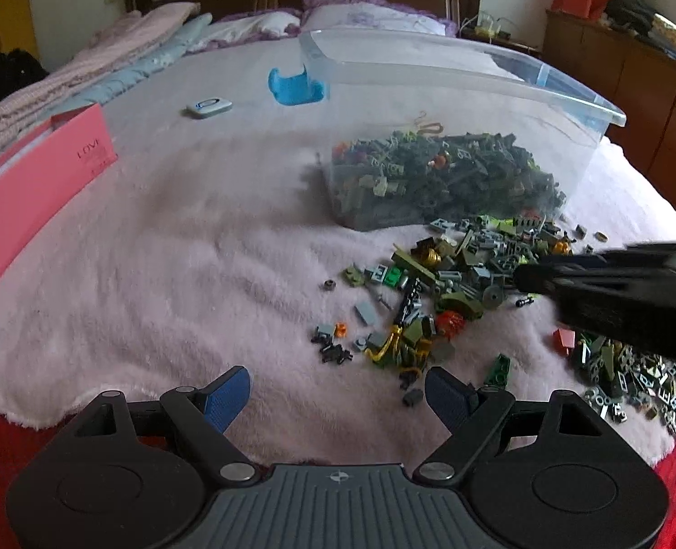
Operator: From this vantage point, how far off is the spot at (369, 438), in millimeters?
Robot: 163
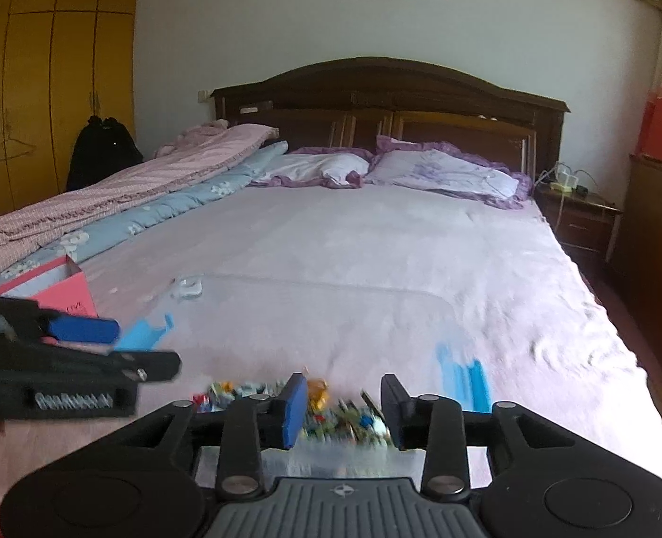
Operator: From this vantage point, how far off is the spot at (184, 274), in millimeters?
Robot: 698
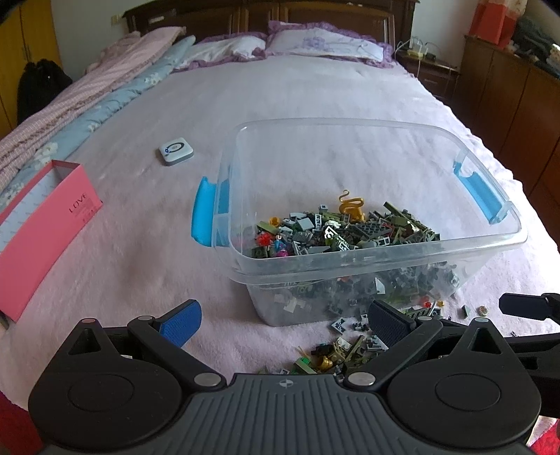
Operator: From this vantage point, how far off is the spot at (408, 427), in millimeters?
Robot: 40
